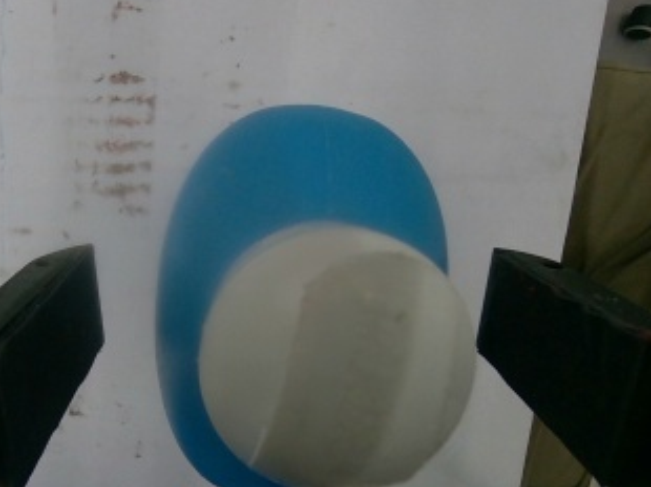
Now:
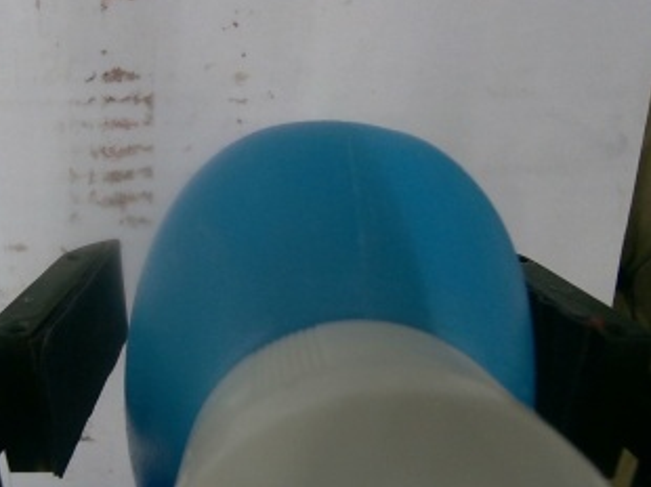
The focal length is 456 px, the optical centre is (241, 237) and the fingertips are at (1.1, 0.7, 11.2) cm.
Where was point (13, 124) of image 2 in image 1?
[25, 117]
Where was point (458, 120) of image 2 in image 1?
[425, 133]
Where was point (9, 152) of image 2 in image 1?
[19, 142]
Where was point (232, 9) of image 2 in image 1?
[229, 25]
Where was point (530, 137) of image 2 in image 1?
[486, 150]
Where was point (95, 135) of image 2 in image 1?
[100, 130]
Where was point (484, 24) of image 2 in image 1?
[448, 49]
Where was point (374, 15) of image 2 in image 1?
[354, 37]
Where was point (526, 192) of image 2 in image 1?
[481, 197]
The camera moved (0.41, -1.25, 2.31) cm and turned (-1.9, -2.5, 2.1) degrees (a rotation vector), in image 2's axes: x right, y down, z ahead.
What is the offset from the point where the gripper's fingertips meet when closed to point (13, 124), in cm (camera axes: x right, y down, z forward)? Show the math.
Same point in image 1: (25, 117)
Lens distortion: small
Without the rotation = (25, 117) rotated by (1.9, 2.5, -2.1) degrees = (43, 111)
Disparity in x = 43 - 13 = 30 px
Pixels from centre = 43 - 241 = -198 px
Depth = (focal length * move right - pixels from centre * move ahead) / disparity = (456 * 0.41 - (-198) * 2.31) / 30 = (186.96 - (-457.38)) / 30 = 644.34 / 30 = 21.5 cm
Right of the camera = (x - centre x) * depth / focal length = (13 - 241) * 21.5 / 456 = -10.8 cm
Down from the camera = (y - centre y) * depth / focal length = (124 - 237) * 21.5 / 456 = -5.3 cm
Offset = (right, down, depth) - fingertips = (-10.8, -5.3, 21.5) - (1.1, 0.7, 11.2) = (-11.9, -6.0, 10.3) cm
Between the fingers? no
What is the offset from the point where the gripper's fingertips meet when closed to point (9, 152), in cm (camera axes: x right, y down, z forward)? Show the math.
Same point in image 1: (19, 142)
Lens distortion: small
Without the rotation = (19, 142) rotated by (1.9, 2.5, -2.1) degrees = (38, 136)
Disparity in x = 38 - 9 = 29 px
Pixels from centre = 38 - 241 = -203 px
Depth = (focal length * move right - pixels from centre * move ahead) / disparity = (456 * 0.41 - (-203) * 2.31) / 29 = (186.96 - (-468.93)) / 29 = 655.89 / 29 = 22.6 cm
Right of the camera = (x - centre x) * depth / focal length = (9 - 241) * 22.6 / 456 = -11.5 cm
Down from the camera = (y - centre y) * depth / focal length = (152 - 237) * 22.6 / 456 = -4.2 cm
Offset = (right, down, depth) - fingertips = (-11.5, -4.2, 22.6) - (1.1, 0.7, 11.2) = (-12.6, -4.9, 11.4) cm
Between the fingers? no
